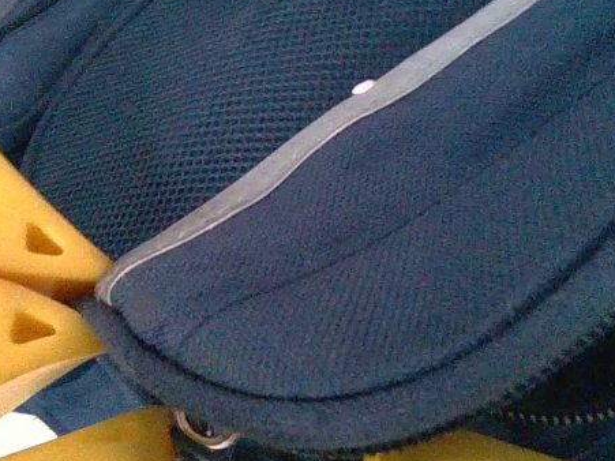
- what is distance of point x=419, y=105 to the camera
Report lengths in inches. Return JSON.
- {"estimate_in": 3.4}
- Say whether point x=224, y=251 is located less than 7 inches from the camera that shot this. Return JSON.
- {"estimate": true}
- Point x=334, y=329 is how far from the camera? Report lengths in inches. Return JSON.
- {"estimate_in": 2.6}
